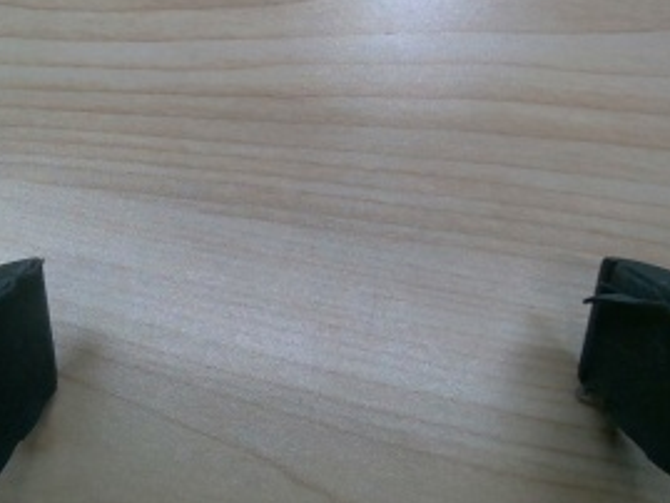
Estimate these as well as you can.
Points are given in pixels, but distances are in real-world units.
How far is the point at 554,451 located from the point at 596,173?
61 mm
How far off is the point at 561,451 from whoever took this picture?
98 mm
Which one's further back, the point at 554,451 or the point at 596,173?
the point at 596,173
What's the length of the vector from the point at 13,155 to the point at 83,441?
65 mm
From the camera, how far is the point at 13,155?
112 mm
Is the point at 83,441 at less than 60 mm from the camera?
no
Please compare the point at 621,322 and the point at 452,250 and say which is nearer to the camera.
the point at 621,322
